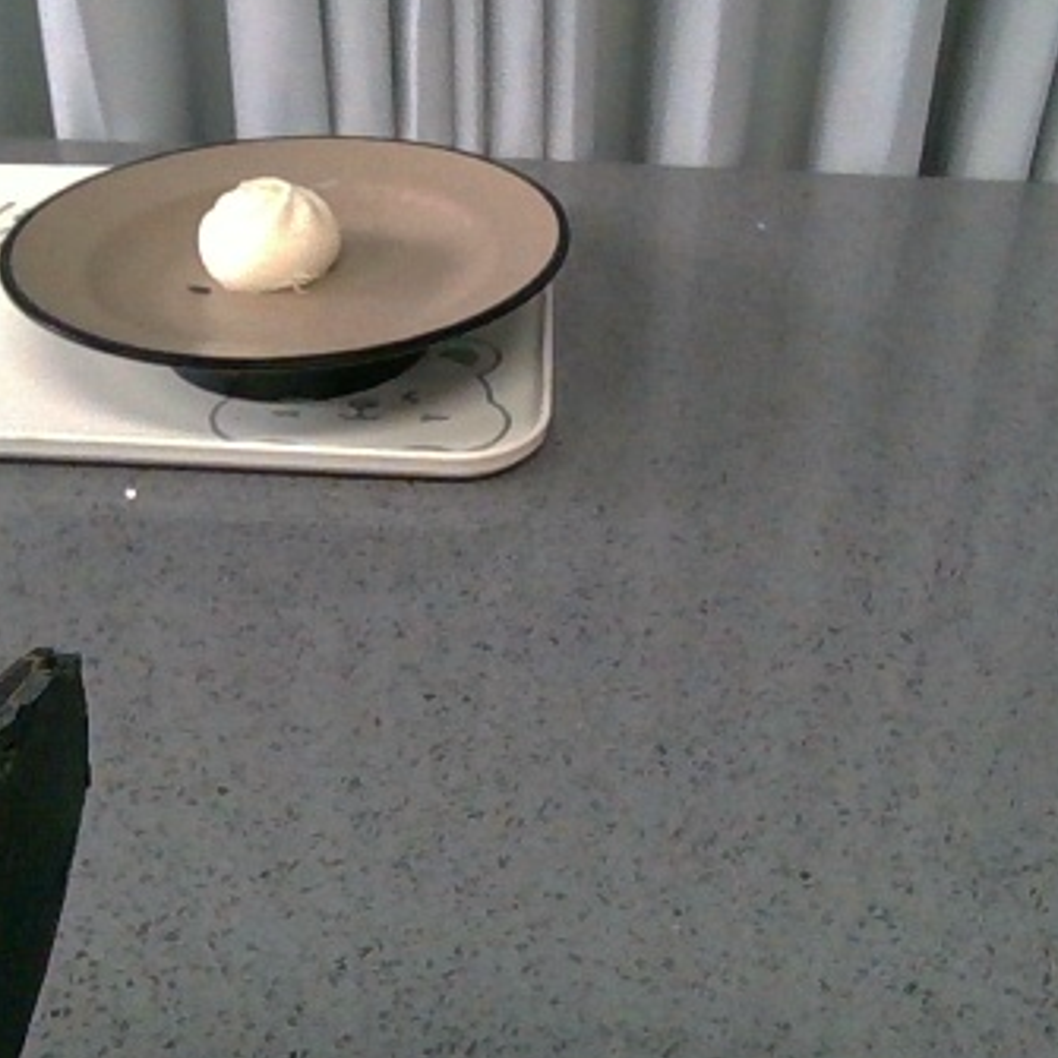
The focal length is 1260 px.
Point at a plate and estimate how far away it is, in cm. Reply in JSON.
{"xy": [450, 235], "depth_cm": 54.5}
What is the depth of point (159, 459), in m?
0.437
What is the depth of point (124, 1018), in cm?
26.2
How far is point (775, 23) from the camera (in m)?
0.684
